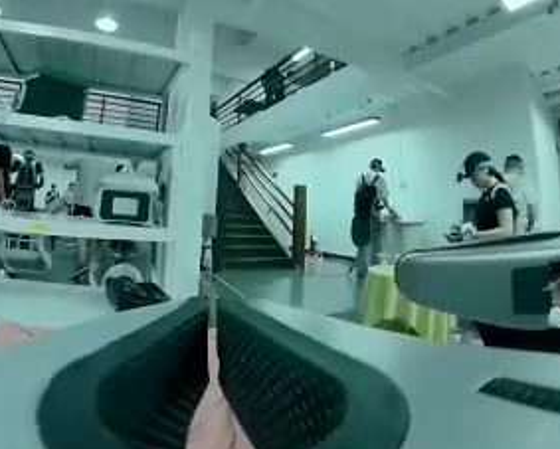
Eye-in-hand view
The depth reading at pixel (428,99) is 13.1 ft.
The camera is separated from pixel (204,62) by 5.6 ft.
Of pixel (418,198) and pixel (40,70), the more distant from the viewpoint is pixel (418,198).
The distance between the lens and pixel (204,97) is 5.5 ft.
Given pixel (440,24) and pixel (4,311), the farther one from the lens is pixel (440,24).
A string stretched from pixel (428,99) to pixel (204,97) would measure 11.9 ft.
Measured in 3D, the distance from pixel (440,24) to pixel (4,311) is 12.5 ft.
